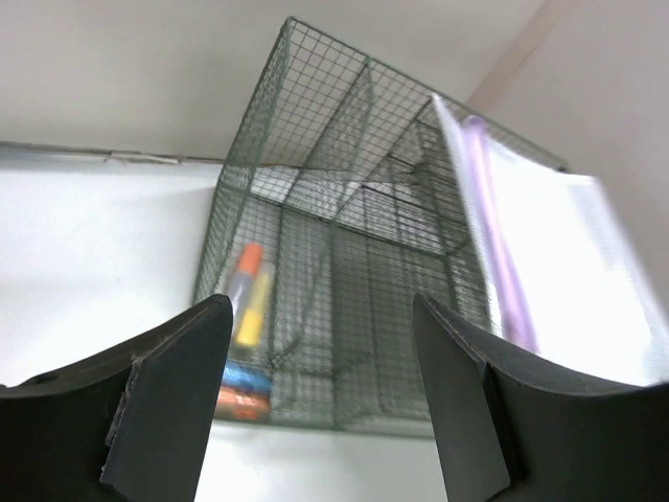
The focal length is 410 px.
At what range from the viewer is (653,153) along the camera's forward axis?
0.53 metres

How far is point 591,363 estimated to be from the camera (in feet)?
1.09

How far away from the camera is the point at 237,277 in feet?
1.60

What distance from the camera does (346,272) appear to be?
0.58 meters

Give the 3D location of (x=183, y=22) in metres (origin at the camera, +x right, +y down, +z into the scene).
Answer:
(-0.158, -0.240, 0.415)

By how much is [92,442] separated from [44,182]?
481 mm

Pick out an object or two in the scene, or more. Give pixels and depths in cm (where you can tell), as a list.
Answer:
- purple zip (500,232): 35.8 cm
- yellow pen (250,326): 45.4 cm
- green wire basket (335,157)

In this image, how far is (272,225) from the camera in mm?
557

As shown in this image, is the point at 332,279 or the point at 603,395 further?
the point at 332,279

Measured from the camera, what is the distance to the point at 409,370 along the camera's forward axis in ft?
1.78

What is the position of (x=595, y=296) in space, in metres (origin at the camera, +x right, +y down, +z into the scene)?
(0.260, 0.040, 0.408)

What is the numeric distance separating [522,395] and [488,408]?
1.4 centimetres

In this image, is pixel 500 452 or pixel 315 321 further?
pixel 315 321

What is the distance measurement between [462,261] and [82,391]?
2.291 feet

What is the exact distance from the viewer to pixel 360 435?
0.46 m

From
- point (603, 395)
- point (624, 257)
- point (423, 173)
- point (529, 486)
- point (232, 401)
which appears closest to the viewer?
point (603, 395)

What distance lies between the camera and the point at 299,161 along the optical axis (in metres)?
0.66

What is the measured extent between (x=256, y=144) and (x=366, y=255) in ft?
0.94
